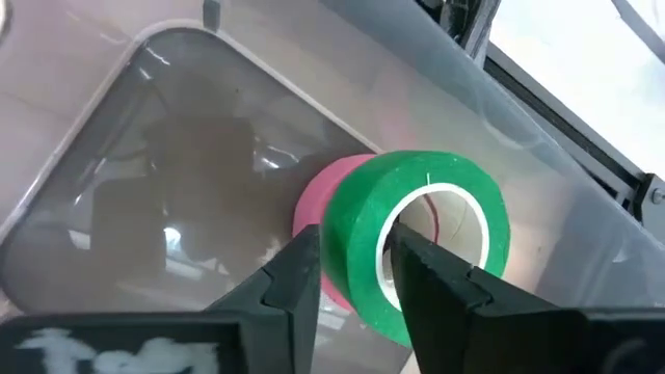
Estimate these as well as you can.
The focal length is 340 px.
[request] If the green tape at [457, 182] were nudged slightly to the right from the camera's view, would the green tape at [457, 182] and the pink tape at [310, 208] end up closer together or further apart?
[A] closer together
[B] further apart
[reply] [B]
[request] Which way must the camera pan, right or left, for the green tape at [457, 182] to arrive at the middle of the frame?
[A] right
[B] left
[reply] [A]
